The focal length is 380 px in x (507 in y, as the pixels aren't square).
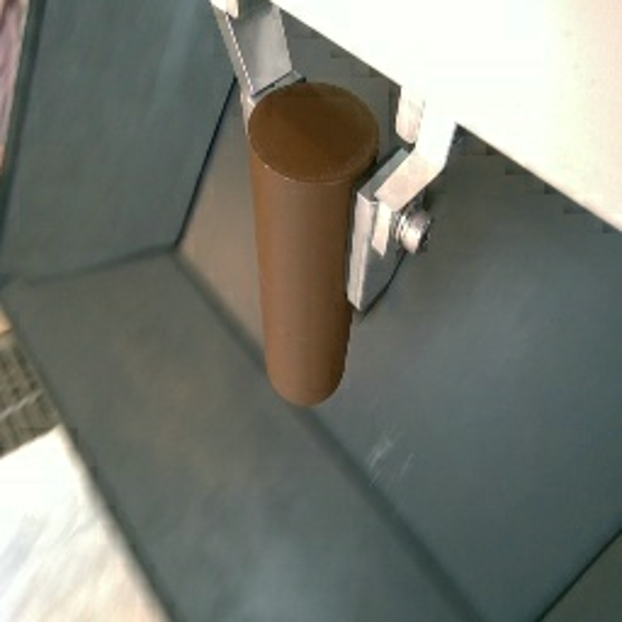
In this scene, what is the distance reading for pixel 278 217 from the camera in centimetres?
12.3

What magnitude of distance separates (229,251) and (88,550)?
0.307 m

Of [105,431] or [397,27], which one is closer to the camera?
[397,27]

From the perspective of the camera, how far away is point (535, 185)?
0.325 metres

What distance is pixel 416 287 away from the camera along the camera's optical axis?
0.380m

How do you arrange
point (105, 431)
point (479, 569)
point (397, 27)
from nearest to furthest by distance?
point (397, 27), point (479, 569), point (105, 431)

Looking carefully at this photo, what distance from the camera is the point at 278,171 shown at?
0.113m

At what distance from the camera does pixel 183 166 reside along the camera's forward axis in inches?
19.43

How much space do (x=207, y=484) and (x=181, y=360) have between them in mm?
122

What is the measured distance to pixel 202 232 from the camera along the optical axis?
1.684ft

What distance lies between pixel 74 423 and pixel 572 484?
1.692 ft

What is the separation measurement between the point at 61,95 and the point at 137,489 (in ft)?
1.165

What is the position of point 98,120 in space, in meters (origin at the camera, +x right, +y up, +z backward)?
(-0.251, 0.175, -0.459)

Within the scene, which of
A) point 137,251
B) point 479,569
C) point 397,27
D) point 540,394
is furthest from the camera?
point 137,251

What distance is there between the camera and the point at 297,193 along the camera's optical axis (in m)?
0.113

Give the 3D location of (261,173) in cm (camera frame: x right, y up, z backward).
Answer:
(-1.3, 3.2, -11.9)

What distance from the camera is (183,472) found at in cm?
41.8

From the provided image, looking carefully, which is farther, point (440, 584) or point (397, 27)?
point (440, 584)

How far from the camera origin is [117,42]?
1.417ft

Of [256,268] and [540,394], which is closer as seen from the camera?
[540,394]

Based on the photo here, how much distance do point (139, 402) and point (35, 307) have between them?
193 mm

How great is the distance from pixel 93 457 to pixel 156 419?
0.244 feet

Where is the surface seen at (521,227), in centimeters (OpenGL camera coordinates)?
(19.2, 5.6, -33.3)
